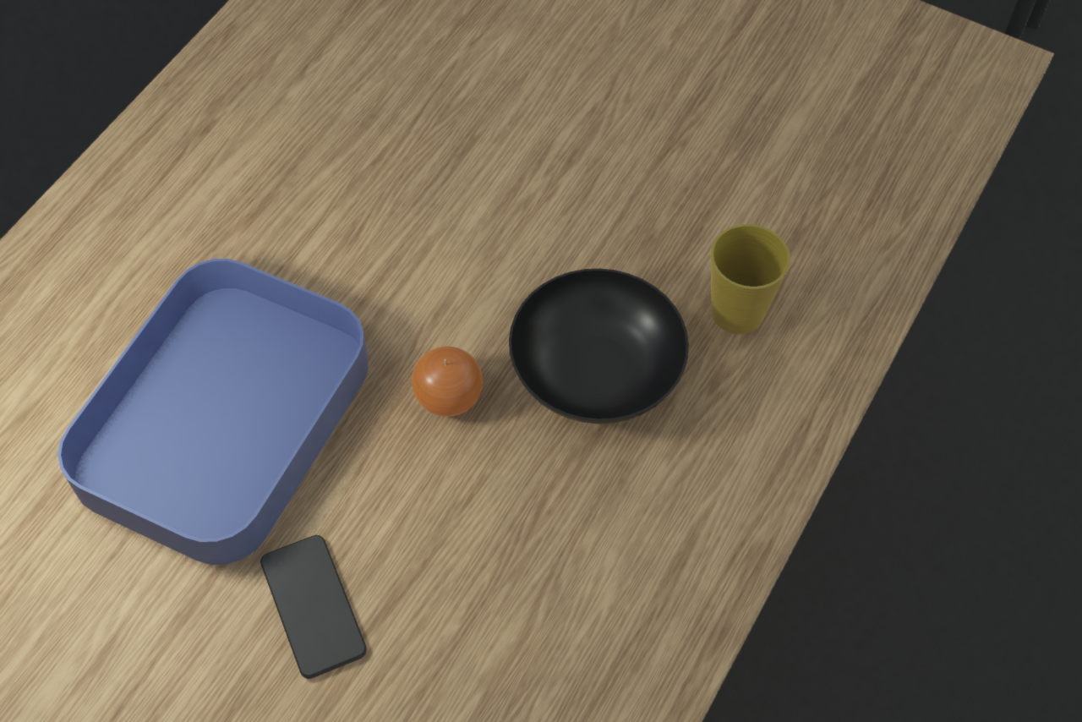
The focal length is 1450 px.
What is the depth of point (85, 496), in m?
1.512
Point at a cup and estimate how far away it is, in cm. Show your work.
Position in the image: (745, 266)
Edges: (750, 224), (750, 331)
Size in the image = 331 - 224 = 107 px
True size ~ 12.4 cm
Depth = focal length * true size / size in the image = 1450 * 12.4 / 107 = 168.0 cm
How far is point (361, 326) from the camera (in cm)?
160.3
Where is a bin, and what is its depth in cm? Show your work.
Position in the image: (215, 410)
Edges: (136, 531), (291, 283)
Size in the image = sqrt((291 - 136)**2 + (531 - 283)**2) = 292 px
True size ~ 32.7 cm
Depth = focal length * true size / size in the image = 1450 * 32.7 / 292 = 162.4 cm
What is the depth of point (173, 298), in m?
1.636
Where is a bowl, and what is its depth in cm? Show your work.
Position in the image: (598, 346)
Edges: (509, 345), (688, 345)
Size in the image = 688 - 509 = 179 px
True size ~ 19.9 cm
Depth = focal length * true size / size in the image = 1450 * 19.9 / 179 = 161.2 cm
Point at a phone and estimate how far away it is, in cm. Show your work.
Position in the image: (313, 606)
Edges: (281, 618), (345, 594)
Size in the image = sqrt((345 - 281)**2 + (618 - 594)**2) = 68 px
True size ~ 6.9 cm
Depth = focal length * true size / size in the image = 1450 * 6.9 / 68 = 147.1 cm
